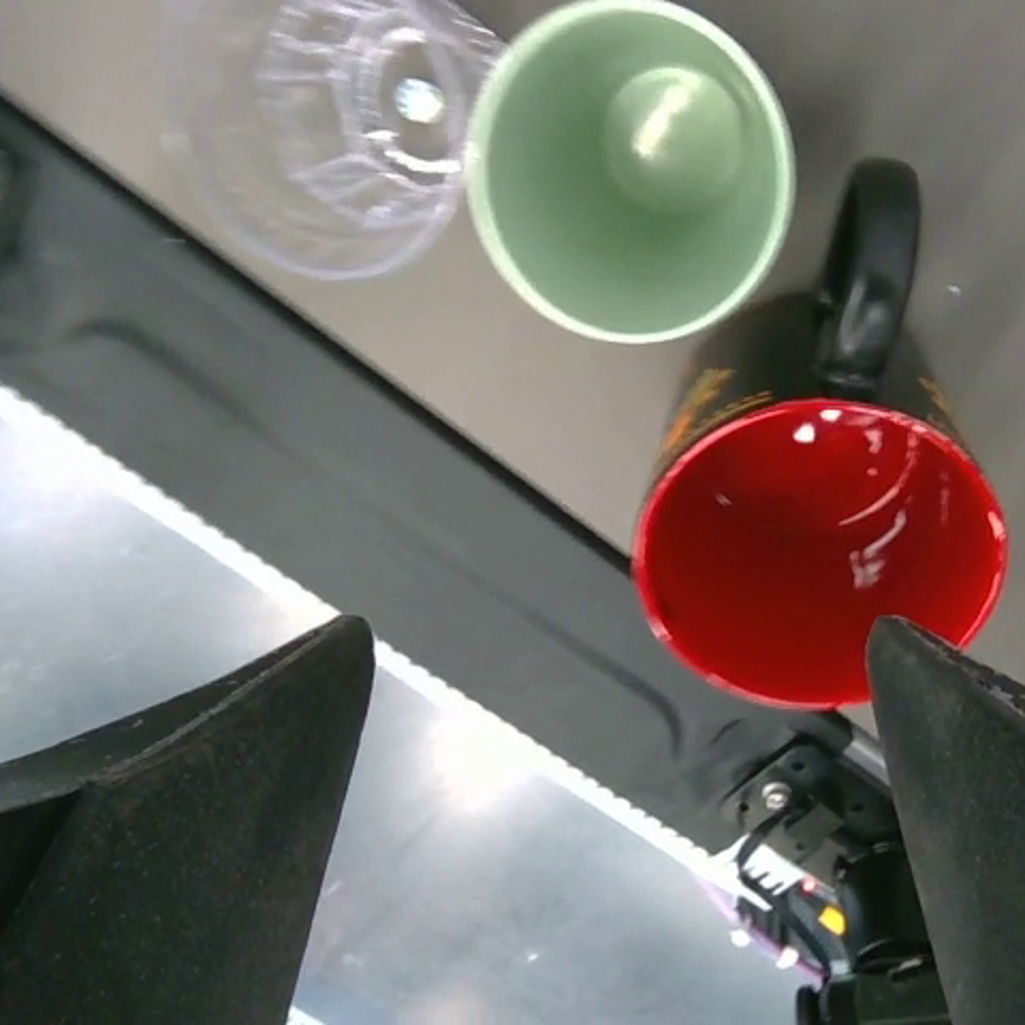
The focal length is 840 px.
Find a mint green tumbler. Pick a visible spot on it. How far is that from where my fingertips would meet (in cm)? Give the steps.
Where the fingertips would meet: pixel (617, 633), depth ~ 14.9 cm
Mint green tumbler: pixel (631, 154), depth ~ 29.5 cm
Forward = object depth - fingertip depth = 29.5 - 14.9 = 14.6 cm
Right of the fingertips ~ 0.1 cm
Down from the fingertips ~ -14.9 cm
Distance = sqrt(forward**2 + right**2 + down**2) = sqrt(14.6**2 + 0.1**2 + (-14.9)**2) = 20.9 cm
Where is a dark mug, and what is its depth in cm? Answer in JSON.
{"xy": [821, 502], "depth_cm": 33.7}
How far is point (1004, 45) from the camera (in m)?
0.263
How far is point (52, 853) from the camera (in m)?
0.067
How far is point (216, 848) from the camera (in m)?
0.093
